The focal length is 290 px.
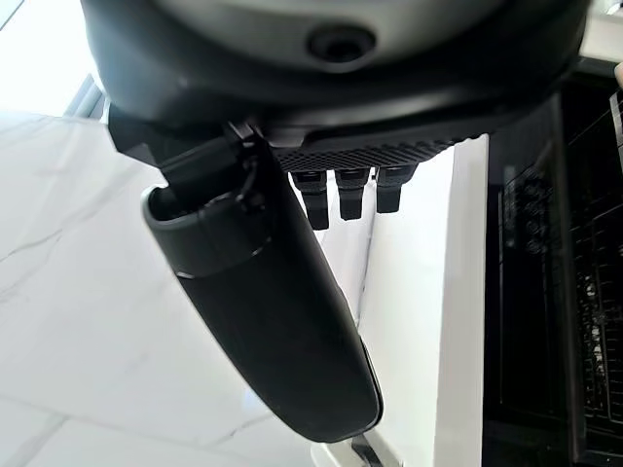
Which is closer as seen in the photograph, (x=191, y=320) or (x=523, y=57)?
(x=523, y=57)

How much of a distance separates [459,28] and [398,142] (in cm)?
2.3

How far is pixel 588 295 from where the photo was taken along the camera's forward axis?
1.090 ft

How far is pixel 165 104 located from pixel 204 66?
1.0cm

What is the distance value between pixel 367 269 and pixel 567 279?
47.1 centimetres

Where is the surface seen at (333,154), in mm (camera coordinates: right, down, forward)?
(6, -23, 76)

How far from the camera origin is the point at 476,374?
262 mm

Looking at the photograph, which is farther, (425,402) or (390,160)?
(425,402)

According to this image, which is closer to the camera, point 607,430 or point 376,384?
point 376,384

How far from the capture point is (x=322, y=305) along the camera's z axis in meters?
0.072

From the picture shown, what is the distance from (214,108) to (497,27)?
48mm

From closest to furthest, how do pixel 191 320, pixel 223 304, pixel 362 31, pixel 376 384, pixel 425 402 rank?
pixel 362 31 → pixel 223 304 → pixel 376 384 → pixel 425 402 → pixel 191 320

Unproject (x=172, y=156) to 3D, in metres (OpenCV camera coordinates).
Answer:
(-0.026, -0.016, 0.055)

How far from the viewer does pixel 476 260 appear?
0.298 meters

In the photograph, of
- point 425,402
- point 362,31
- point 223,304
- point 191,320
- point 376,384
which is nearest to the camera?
point 362,31

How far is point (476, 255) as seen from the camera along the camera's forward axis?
0.983 feet

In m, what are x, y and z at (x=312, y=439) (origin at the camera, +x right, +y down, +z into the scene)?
(0.001, 0.061, 0.090)

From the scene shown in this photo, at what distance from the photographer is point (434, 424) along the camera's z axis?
0.840ft

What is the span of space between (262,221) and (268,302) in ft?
0.061

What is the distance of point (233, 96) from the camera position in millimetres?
50

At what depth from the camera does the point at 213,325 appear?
0.070m

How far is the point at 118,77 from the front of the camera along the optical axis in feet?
0.160

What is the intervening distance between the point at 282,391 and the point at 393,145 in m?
0.069
